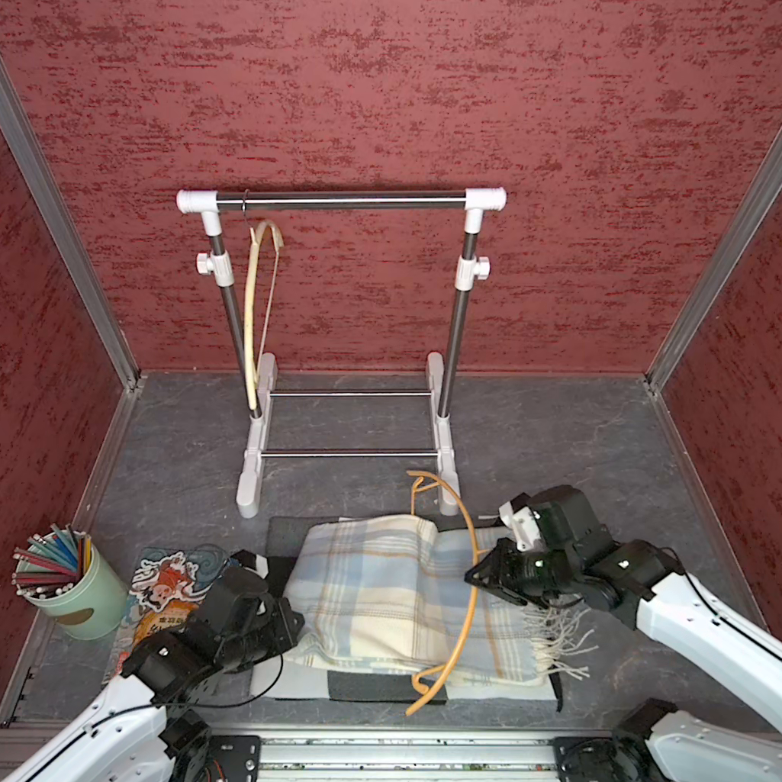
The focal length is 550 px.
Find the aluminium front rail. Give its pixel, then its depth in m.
(306, 770), 0.768 m
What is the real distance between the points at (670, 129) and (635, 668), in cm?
83.7
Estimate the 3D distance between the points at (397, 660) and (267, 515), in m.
0.37
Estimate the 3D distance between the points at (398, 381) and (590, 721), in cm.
72.4
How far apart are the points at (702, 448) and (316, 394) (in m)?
0.80
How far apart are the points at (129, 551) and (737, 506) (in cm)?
109.7
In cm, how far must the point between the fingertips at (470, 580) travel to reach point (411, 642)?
12.1
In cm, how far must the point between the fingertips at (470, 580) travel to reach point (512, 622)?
12.6
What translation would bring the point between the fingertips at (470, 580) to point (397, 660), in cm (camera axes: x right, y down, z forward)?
-10.7, 10.2, -3.1
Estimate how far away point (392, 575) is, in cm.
86.9
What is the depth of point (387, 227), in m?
0.99
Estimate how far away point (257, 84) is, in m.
0.81
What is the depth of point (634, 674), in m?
0.84
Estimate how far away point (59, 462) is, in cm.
101.2
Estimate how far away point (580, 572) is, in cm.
60.8
